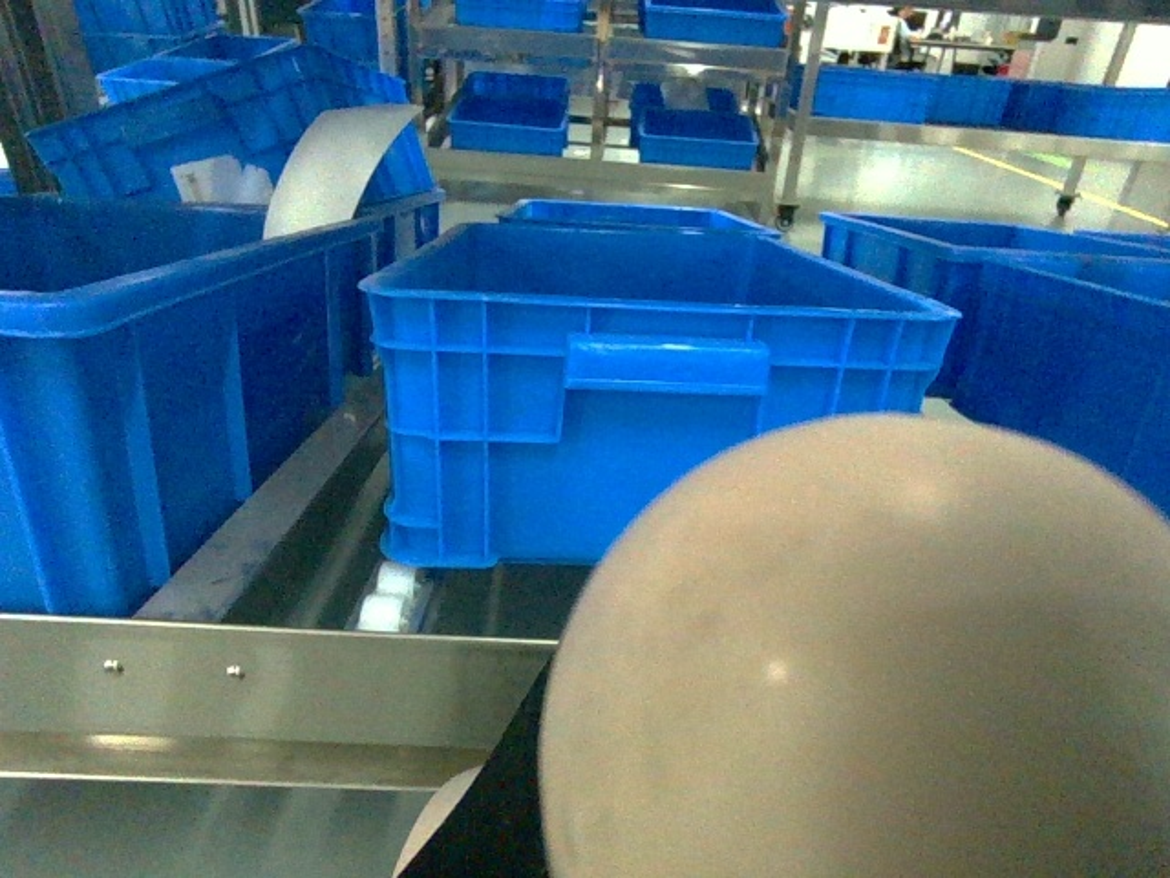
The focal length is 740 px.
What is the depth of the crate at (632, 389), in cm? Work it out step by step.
Physical size ≈ 29.6 cm
Edge pixels: (388, 398), (931, 379)
Size in pixels = √((931 - 388)² + (398 - 379)²) = 543 px
Distance from the camera = focal length · physical size / size in pixels = 740 · 29.6 / 543 = 40.3 cm
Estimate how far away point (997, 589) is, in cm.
6.5
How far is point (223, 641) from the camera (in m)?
0.340
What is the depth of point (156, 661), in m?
0.344
